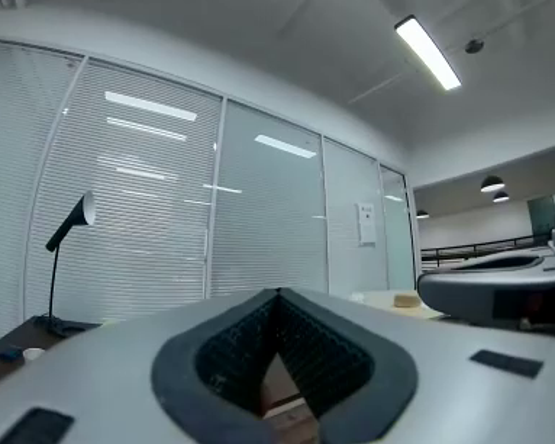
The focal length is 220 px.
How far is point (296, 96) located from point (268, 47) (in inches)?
24.30

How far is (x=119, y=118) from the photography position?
1071 millimetres

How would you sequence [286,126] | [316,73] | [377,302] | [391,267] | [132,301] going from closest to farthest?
[132,301]
[377,302]
[286,126]
[316,73]
[391,267]

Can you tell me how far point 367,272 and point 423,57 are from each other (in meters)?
2.168

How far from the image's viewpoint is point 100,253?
39.43 inches

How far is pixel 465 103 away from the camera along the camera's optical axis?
2.363 metres

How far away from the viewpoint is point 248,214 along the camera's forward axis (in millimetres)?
1539

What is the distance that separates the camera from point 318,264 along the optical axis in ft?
6.090

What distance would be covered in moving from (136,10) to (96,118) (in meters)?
1.046

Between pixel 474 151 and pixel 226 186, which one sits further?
pixel 474 151

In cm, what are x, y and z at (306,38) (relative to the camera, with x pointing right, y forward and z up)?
(35.0, 200.6, 213.1)

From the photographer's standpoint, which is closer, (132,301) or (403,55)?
(132,301)

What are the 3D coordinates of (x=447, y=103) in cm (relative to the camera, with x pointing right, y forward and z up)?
(267.9, 258.5, 174.6)

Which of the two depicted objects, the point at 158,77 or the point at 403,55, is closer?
the point at 158,77

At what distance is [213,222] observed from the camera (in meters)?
1.391

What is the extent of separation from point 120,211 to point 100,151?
372 mm

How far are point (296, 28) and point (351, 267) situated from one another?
2.682 m

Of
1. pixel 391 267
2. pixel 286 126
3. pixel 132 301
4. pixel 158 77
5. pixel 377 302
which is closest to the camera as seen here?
pixel 132 301

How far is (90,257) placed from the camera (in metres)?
0.968

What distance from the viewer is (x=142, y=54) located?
1.123 m

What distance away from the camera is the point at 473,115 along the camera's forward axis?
2313mm

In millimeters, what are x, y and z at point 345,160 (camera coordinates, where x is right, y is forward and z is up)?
(742, 2239, 655)

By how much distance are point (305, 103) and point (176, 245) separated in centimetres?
176.9
